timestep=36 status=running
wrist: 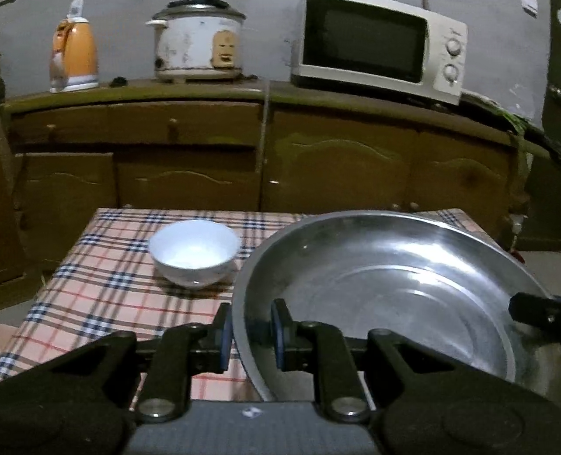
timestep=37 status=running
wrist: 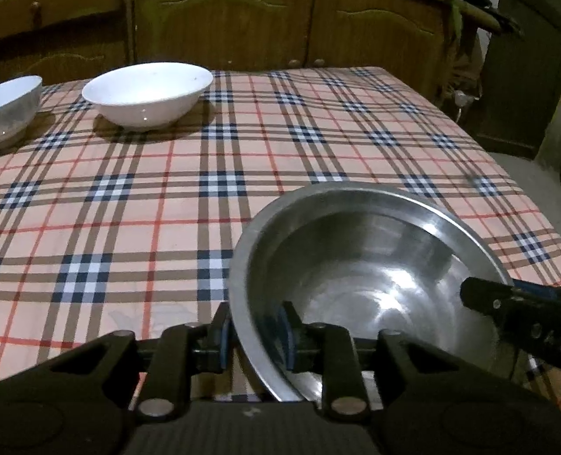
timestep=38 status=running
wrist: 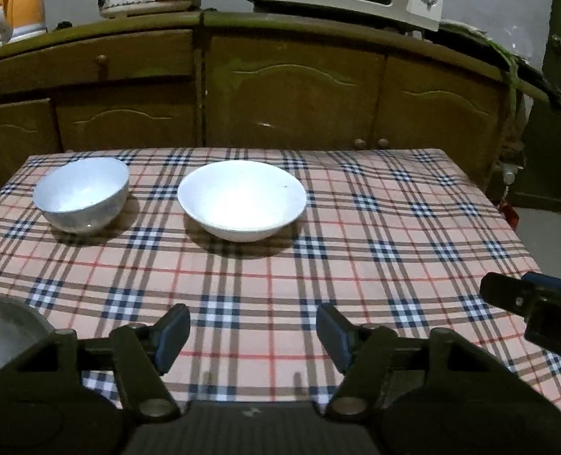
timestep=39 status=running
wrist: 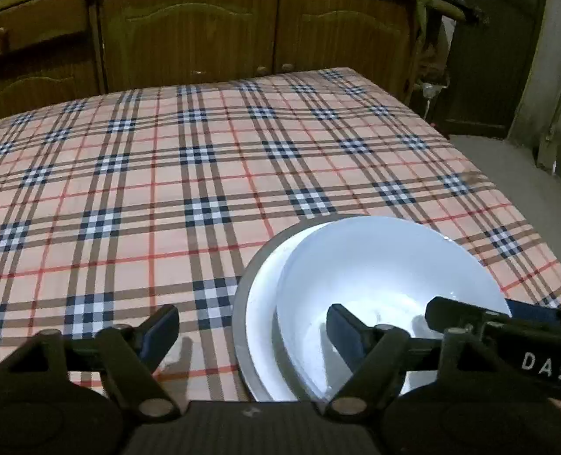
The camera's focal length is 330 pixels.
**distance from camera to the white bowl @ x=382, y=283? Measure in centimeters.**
19.3 centimeters

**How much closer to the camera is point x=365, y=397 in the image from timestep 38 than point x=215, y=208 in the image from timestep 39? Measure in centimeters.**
23.2 centimeters

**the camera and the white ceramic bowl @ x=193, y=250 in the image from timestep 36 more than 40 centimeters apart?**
Yes

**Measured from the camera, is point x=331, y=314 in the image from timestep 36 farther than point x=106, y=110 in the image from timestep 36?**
No

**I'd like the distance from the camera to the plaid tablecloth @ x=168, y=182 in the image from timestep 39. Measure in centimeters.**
31.9 centimeters

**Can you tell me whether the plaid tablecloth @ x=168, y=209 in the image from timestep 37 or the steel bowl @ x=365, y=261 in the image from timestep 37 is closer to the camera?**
The steel bowl

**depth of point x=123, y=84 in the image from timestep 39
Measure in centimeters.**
60.8 centimeters

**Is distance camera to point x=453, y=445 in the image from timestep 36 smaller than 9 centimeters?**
Yes

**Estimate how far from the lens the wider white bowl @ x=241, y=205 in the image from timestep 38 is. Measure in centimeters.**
42.7 centimeters

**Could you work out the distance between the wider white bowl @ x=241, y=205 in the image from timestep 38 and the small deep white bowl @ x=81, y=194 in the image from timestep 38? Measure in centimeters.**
22.3 centimeters

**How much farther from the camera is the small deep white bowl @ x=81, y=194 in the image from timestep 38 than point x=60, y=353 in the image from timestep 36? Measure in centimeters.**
7.6 centimeters

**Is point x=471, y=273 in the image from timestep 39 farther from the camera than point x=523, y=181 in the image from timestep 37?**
No

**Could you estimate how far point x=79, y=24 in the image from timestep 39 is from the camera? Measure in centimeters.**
47.0 centimeters

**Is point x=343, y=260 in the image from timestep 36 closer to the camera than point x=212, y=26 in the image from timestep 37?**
Yes

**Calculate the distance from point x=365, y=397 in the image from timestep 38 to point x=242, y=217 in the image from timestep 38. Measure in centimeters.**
36.3 centimeters

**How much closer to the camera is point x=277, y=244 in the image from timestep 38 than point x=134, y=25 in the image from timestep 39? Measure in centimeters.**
13.3 centimeters

